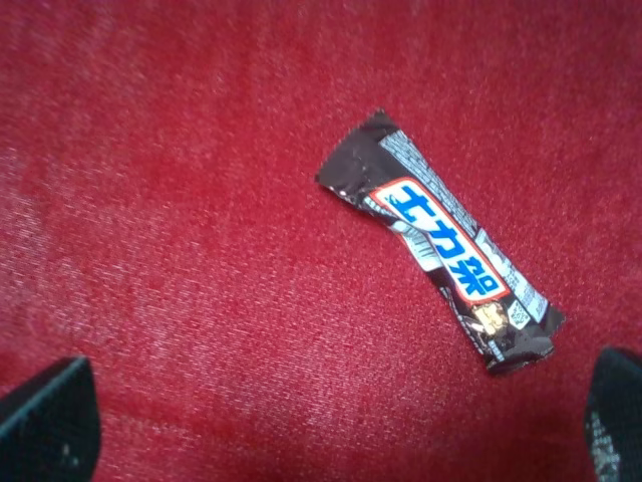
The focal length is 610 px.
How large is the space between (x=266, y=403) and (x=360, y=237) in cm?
7.7

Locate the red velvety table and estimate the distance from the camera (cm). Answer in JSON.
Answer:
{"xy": [181, 200], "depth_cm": 24.4}

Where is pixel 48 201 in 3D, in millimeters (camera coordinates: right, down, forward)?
(-105, -14, 237)

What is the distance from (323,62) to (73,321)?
14.4 cm

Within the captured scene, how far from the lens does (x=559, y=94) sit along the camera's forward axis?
27.0 centimetres

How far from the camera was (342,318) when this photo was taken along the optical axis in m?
0.251

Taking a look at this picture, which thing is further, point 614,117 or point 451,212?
point 614,117

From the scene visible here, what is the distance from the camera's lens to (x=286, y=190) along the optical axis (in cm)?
25.1

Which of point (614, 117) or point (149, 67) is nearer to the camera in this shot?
point (149, 67)

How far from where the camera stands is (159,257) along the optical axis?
24.2 centimetres

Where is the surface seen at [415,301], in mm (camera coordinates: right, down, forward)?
(40, 27, 256)

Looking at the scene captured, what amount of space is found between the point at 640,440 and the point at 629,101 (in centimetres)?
21.6

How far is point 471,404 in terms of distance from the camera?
0.255 meters

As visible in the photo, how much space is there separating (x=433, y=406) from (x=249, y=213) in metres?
0.110

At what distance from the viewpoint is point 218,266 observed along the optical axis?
245 millimetres

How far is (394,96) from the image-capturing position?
0.260m

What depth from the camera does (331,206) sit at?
0.253 meters

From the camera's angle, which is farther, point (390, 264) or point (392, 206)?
point (390, 264)
